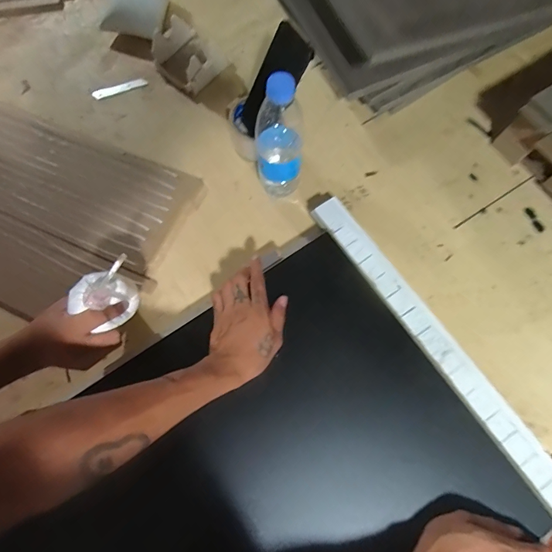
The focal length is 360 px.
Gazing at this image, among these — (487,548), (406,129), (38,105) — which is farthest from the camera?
(38,105)

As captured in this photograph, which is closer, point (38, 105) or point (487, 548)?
point (487, 548)

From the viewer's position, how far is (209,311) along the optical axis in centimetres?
50.6

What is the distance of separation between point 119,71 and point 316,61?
37.3cm

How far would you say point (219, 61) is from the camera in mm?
660

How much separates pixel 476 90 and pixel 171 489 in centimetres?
79.3

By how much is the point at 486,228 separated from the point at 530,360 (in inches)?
8.00

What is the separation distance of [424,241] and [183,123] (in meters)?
0.475

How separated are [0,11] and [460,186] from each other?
0.969 meters

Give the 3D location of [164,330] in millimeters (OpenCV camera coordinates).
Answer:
(-165, 82, 541)

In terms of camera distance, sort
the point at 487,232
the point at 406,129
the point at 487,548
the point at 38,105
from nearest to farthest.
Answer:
the point at 487,548, the point at 487,232, the point at 406,129, the point at 38,105

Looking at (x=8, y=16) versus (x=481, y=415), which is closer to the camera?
(x=481, y=415)

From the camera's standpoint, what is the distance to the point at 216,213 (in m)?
0.599

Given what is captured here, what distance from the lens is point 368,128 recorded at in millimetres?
631

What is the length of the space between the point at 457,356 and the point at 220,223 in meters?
0.397

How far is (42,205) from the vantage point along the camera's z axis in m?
0.620

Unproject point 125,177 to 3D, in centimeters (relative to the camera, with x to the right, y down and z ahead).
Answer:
(-25.4, -16.6, 61.1)

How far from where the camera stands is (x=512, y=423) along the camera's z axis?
0.440 meters

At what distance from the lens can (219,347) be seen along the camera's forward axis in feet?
1.517

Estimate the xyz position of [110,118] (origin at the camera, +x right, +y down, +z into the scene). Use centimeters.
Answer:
(-30.7, -29.2, 67.4)

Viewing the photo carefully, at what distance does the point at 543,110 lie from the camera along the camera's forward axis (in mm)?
499

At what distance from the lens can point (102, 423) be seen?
1.099 feet
